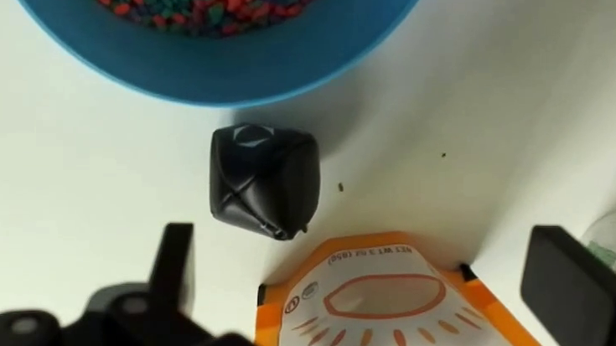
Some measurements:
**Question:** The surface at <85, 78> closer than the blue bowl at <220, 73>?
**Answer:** No

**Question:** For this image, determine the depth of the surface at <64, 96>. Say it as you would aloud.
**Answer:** Thirty centimetres

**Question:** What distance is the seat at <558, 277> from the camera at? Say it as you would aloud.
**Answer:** Not in the image

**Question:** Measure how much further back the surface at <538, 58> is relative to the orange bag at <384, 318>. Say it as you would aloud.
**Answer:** Four centimetres

